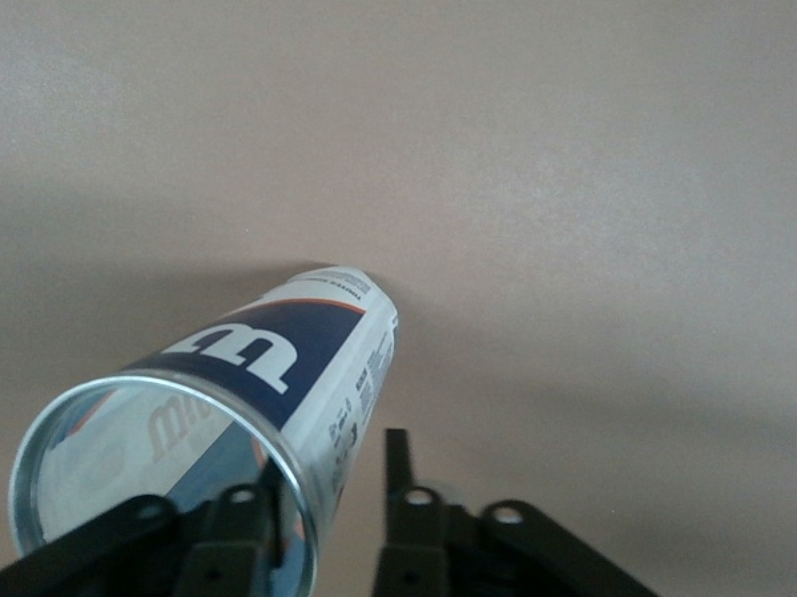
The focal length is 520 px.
lateral correction for the can seen at (278,383): Left by 1.5 cm.
the can seen at (278,383) camera depth: 13.4 cm.
the can seen at (278,383) vertical alignment error from the gripper's centerline, hand camera: Up by 3.9 cm.
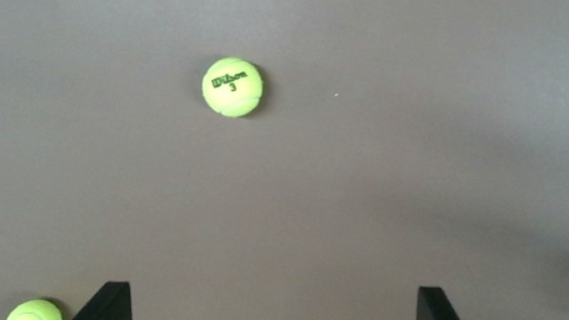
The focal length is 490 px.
lateral correction for the ball seen at (233,81): Left by 7.1 cm.
the ball seen at (233,81) camera depth: 54.6 cm.
the ball seen at (233,81) vertical alignment error from the gripper's centerline, hand camera: Up by 8.3 cm.
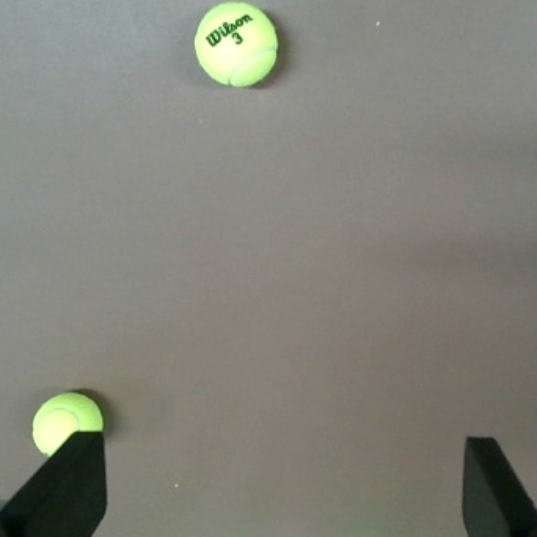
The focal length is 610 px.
lateral correction for the ball seen at (236,36): Left by 6.1 cm.
the ball seen at (236,36) camera depth: 49.0 cm.
the ball seen at (236,36) vertical alignment error from the gripper's centerline, hand camera: Up by 19.7 cm.
